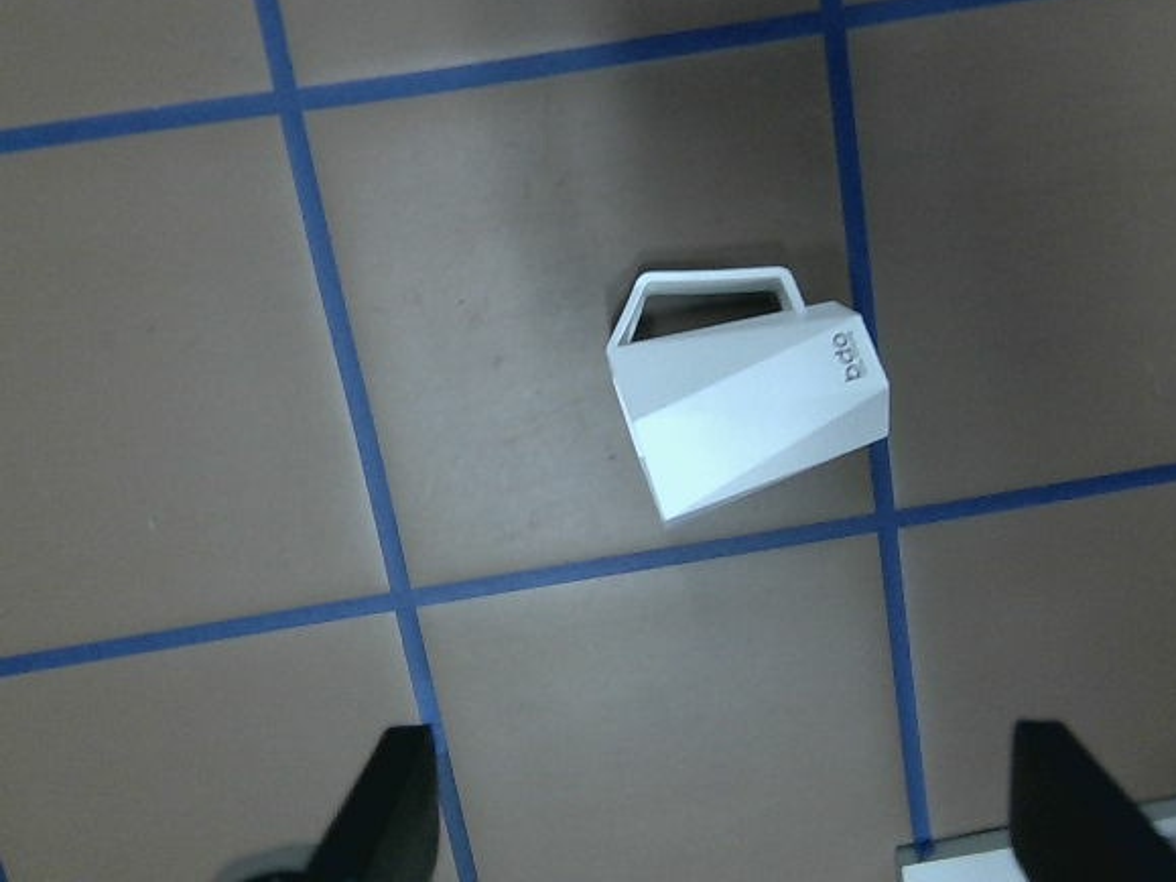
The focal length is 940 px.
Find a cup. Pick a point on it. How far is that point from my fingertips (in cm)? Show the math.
Where the fingertips would meet: pixel (727, 735), depth ≈ 16.0 cm
Cup: pixel (748, 417), depth ≈ 37.8 cm
Forward = object depth − fingertip depth = 37.8 − 16.0 = 21.8 cm
Right of the fingertips ≈ 2.4 cm
Down from the fingertips ≈ -4.9 cm
Straight-line distance = √(forward² + right² + down²) = √(21.8² + 2.4² + (-4.9)²) = 22.5 cm
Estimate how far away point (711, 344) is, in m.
0.388
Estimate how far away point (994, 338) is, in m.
0.450
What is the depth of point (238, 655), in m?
0.461
